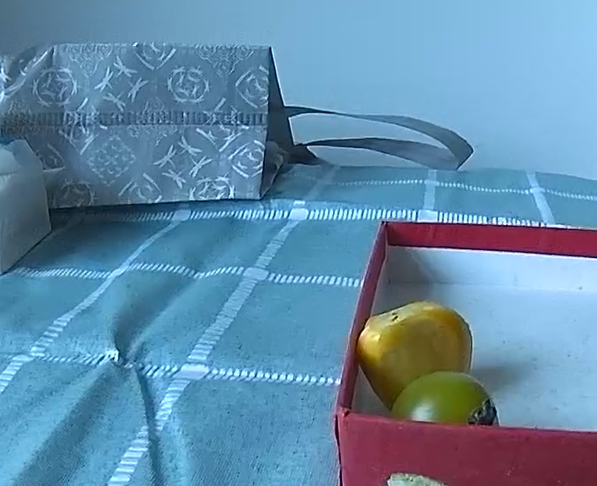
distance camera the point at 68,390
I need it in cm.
27.1 centimeters
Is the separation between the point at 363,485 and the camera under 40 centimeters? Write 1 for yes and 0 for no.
1
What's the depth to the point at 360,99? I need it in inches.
30.1 inches
